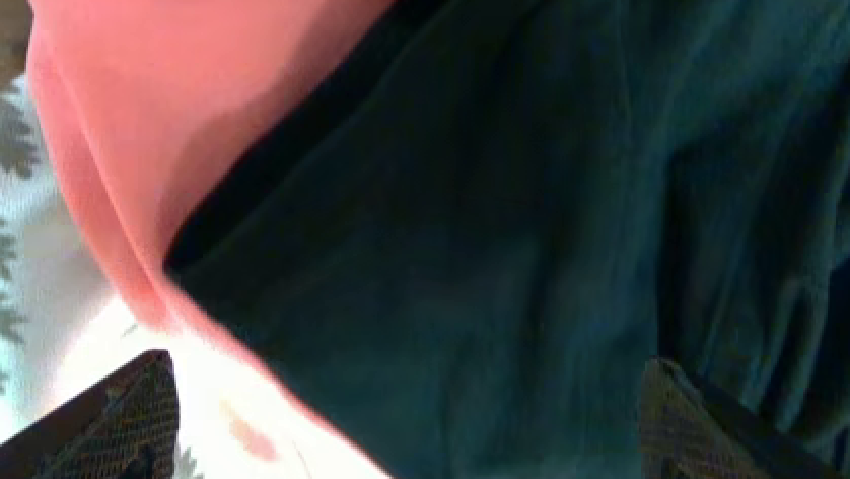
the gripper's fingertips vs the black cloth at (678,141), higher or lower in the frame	lower
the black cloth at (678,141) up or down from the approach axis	up
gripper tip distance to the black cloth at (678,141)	0.074 meters
